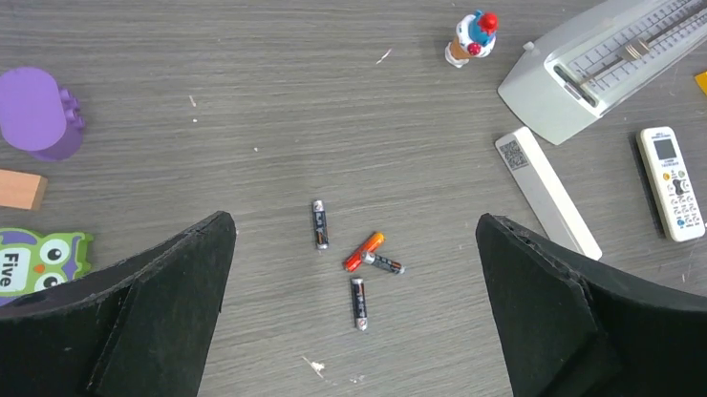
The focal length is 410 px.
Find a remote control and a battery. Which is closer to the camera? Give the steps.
Remote control: at (658, 146), depth ≈ 47.1 cm
Battery: at (377, 261), depth ≈ 35.2 cm
Comparison: 35.2 < 47.1
Answer: battery
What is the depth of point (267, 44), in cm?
38.4
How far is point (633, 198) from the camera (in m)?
0.47
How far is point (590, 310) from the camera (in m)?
0.08
